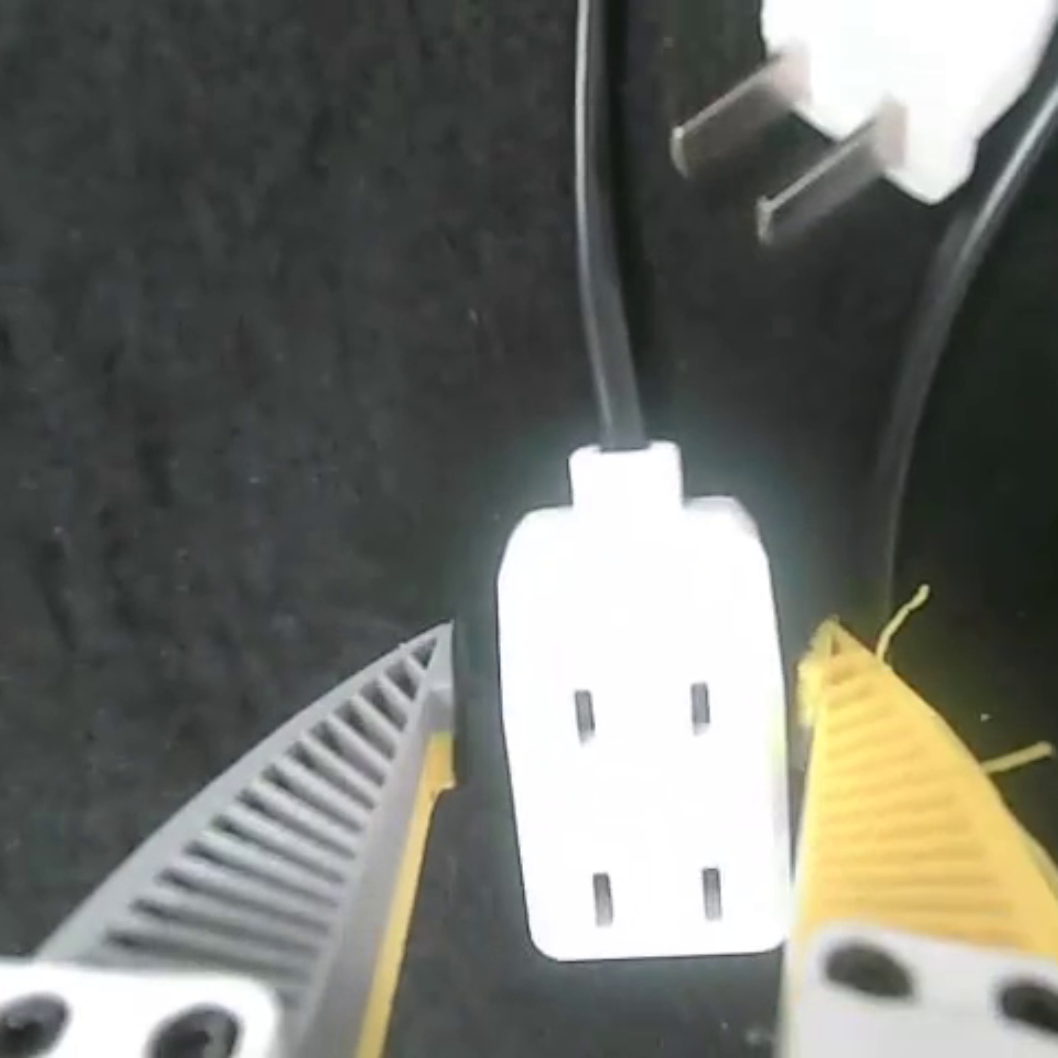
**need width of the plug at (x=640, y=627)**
1.1 inches

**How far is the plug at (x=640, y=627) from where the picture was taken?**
3.9 inches

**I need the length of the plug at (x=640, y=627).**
2.2 inches

